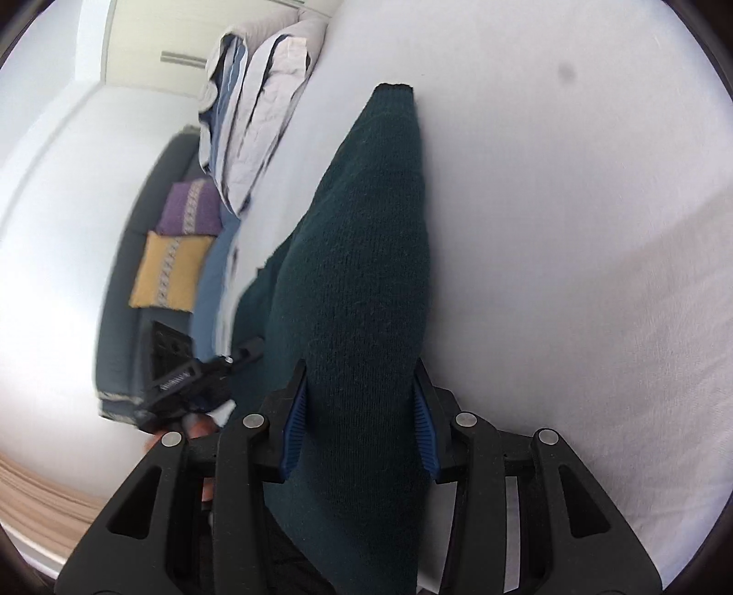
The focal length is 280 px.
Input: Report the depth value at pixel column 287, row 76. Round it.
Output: The camera is 55 cm from pixel column 287, row 76.
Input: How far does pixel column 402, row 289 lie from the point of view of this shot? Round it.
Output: 12 cm, roughly.
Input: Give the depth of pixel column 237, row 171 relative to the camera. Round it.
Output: I'd say 82 cm.
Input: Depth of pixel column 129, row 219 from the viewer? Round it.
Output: Pixel column 129, row 219 sits about 128 cm away.
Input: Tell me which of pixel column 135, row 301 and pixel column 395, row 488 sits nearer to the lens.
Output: It looks like pixel column 395, row 488 is nearer.
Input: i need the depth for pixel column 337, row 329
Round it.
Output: Depth: 11 cm.
